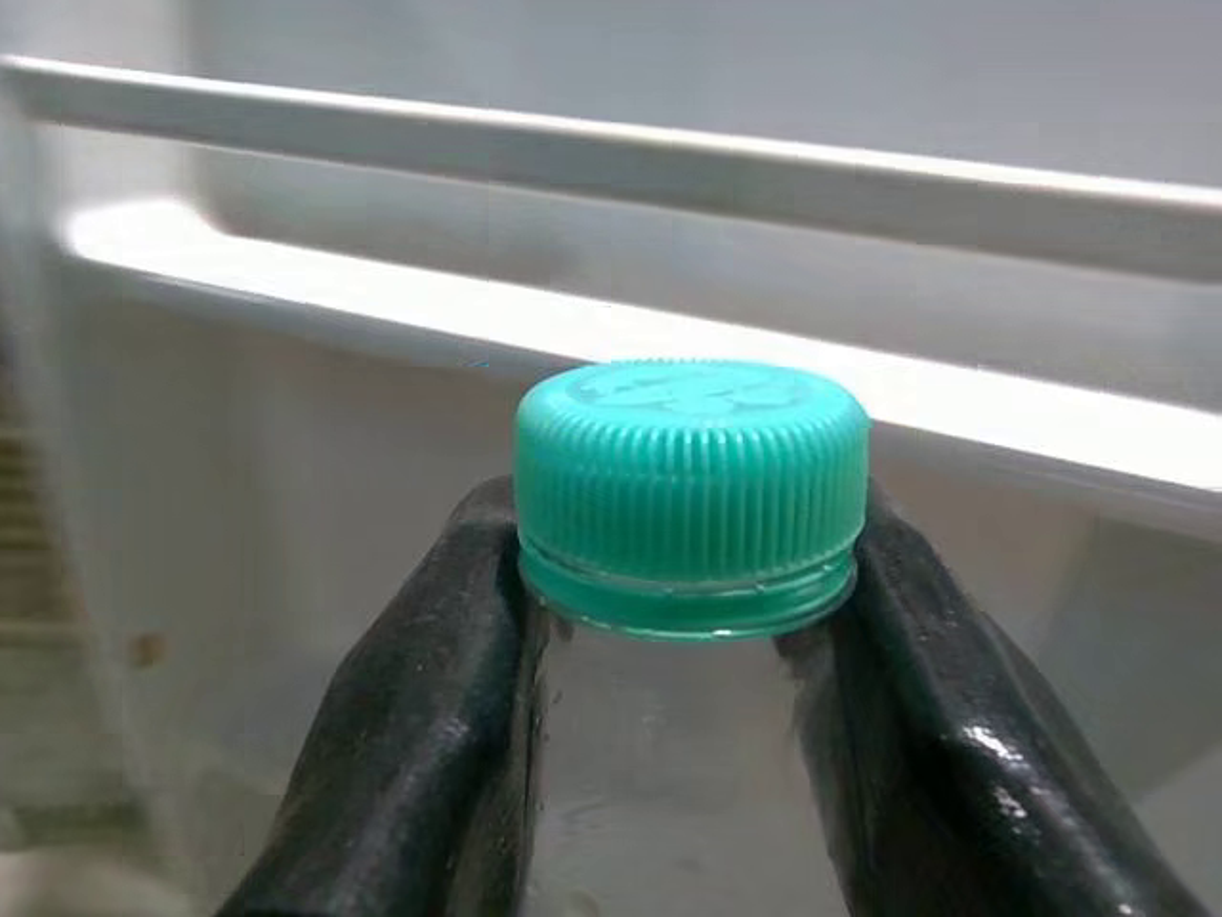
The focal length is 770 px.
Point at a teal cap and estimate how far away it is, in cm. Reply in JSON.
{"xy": [692, 486], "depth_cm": 6.0}
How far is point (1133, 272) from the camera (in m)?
0.139
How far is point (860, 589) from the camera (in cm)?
7.0
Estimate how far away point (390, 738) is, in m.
0.057
